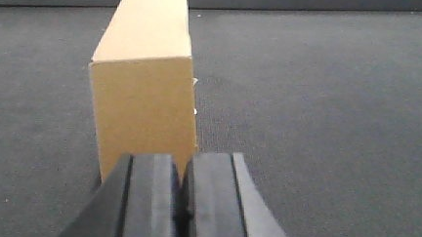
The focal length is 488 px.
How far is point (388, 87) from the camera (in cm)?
60.4
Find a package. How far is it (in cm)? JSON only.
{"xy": [144, 89], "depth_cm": 30.8}
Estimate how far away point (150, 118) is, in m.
0.320
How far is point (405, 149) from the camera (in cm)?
45.8
